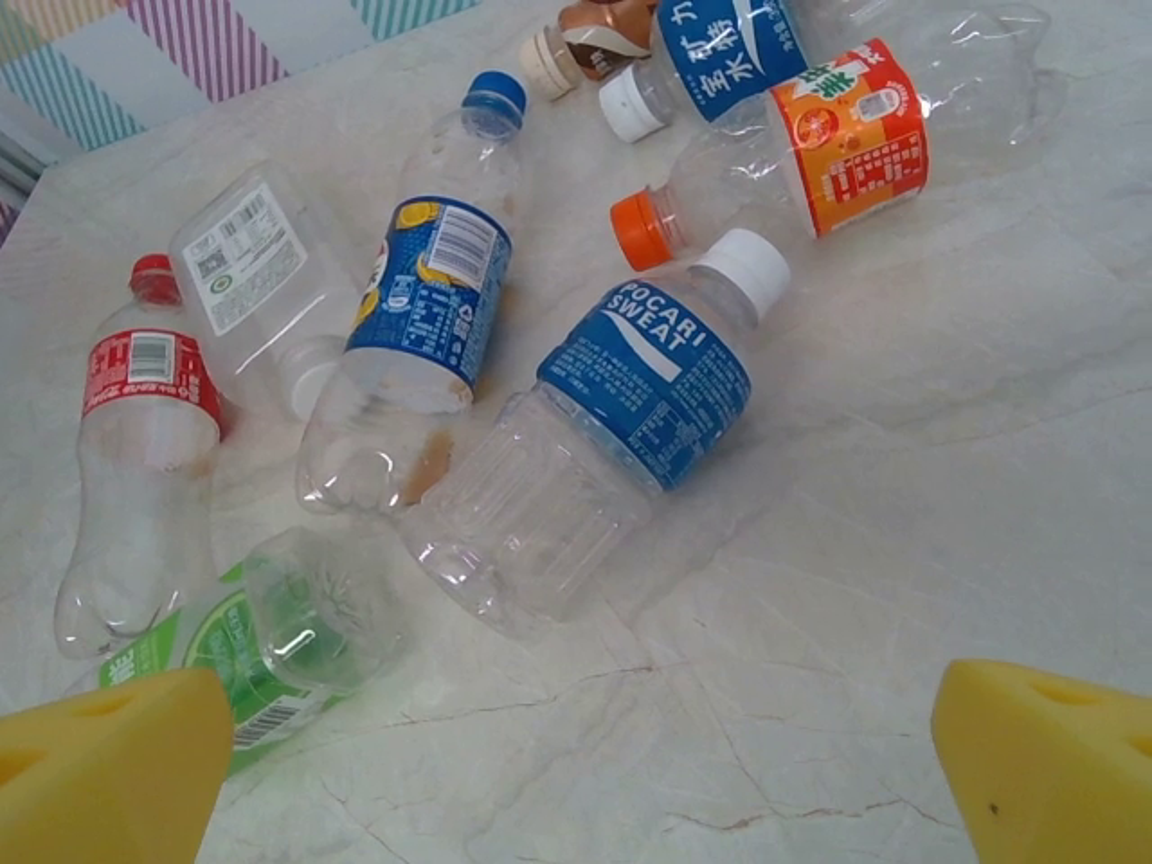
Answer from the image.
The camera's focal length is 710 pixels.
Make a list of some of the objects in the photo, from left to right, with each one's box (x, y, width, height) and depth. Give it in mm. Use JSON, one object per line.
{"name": "clear plastic bottle white label", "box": [182, 184, 126, 153], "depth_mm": 362}
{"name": "Pocari Sweat bottle", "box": [297, 72, 229, 441], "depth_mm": 276}
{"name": "Pocari Sweat bottle", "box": [400, 229, 390, 406], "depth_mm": 219}
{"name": "brown bottle", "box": [520, 0, 137, 99], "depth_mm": 358}
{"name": "clear plastic bottle white label", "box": [536, 281, 215, 209], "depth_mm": 220}

